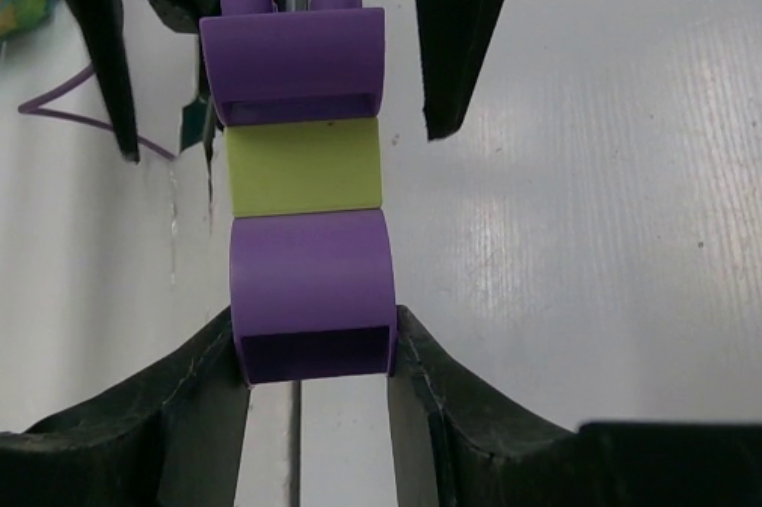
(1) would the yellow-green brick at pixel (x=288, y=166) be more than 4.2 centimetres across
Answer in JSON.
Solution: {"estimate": false}
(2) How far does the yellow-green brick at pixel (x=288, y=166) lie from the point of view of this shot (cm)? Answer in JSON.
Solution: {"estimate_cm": 12.1}
